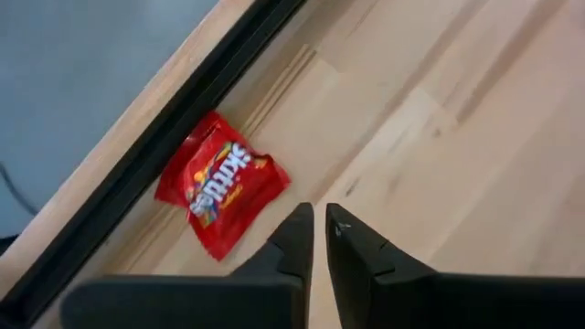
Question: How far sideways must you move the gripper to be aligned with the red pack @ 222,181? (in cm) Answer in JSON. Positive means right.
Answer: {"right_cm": -6}

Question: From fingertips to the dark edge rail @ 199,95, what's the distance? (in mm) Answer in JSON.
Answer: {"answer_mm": 124}

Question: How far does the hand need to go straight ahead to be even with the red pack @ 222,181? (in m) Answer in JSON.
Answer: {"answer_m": 0.08}

